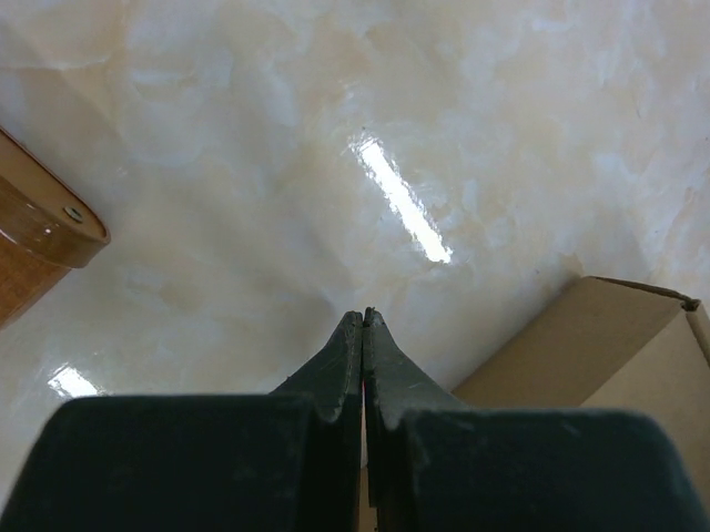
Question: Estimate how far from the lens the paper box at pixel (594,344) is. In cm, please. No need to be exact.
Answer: 16 cm

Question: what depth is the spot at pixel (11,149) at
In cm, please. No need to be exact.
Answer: 12 cm

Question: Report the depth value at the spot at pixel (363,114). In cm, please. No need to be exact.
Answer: 16 cm

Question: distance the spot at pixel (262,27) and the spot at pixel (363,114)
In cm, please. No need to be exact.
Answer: 5 cm

